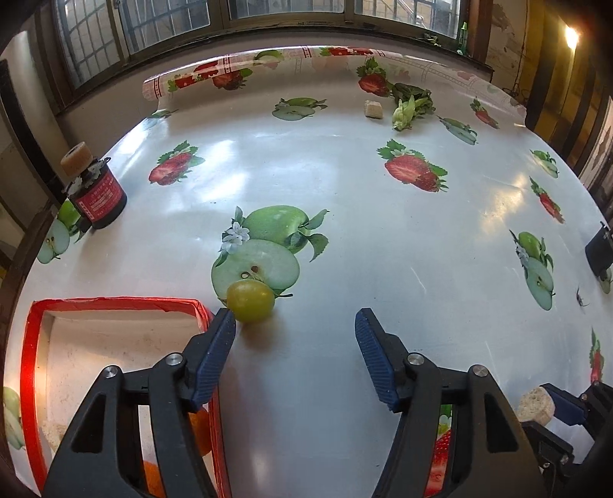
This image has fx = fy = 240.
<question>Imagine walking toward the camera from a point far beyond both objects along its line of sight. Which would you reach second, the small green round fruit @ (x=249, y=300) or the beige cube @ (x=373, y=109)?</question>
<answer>The small green round fruit</answer>
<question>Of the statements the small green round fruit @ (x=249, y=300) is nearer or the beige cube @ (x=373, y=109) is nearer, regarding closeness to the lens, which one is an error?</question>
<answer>The beige cube is nearer</answer>
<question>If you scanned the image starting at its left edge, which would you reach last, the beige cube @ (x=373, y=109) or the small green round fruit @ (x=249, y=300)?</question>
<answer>The beige cube</answer>
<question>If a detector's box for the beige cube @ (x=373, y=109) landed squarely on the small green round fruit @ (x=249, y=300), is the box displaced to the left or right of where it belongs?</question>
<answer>Left</answer>
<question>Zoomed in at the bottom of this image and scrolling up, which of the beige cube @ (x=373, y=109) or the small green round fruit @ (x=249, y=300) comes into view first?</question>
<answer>The small green round fruit</answer>
